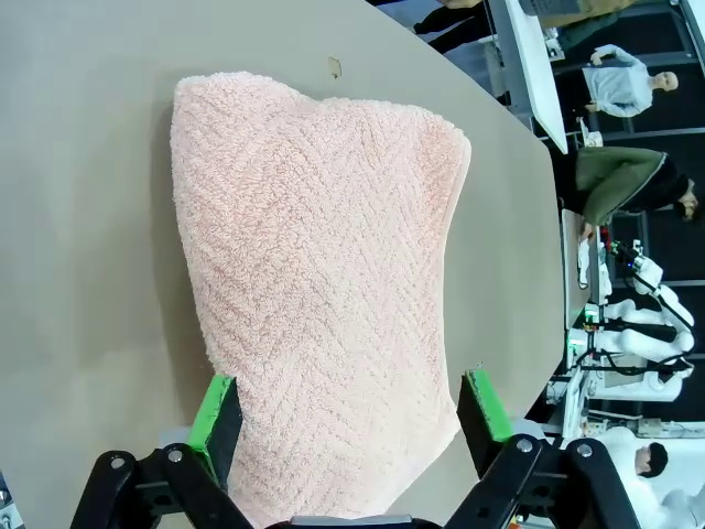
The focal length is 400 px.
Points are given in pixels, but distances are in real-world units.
A straight line from the spot at pixel [185, 450] to the spot at pixel [201, 342] would be 4.7 in long.
Out of the spot at pixel [631, 306] and the spot at pixel [441, 58], closest to the camera is the spot at pixel [441, 58].
The difference in camera distance, the spot at pixel [530, 60] minus the spot at pixel [185, 450], is 36.5 in.
Of the pair the spot at pixel [201, 342] and the spot at pixel [624, 424], the one farther out is the spot at pixel [624, 424].
From the look of it, the spot at pixel [668, 239] is 139.1 in from the camera.
The real-world distance between the spot at pixel [624, 424] and the spot at pixel [530, 60] is approximately 192.2 in.
